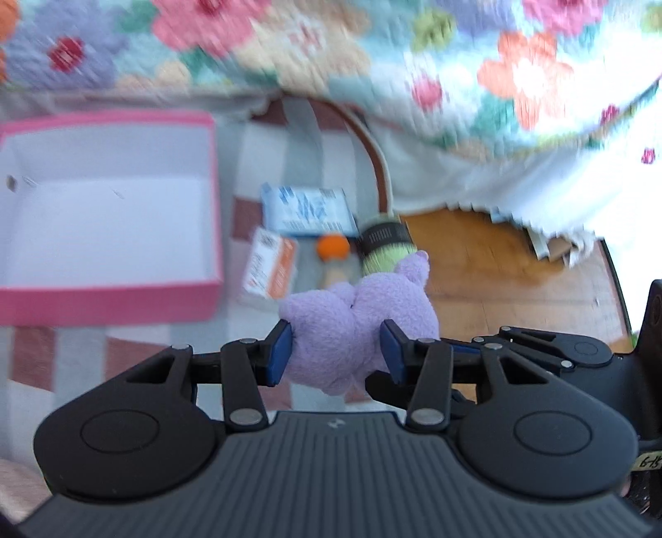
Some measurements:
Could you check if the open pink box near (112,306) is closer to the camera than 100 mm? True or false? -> False.
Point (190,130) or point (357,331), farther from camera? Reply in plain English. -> Comparing point (190,130) with point (357,331), the object at greater depth is point (190,130).
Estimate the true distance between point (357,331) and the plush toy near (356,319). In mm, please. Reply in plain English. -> Taking depth into account, point (357,331) and the plush toy near (356,319) are 7 mm apart.
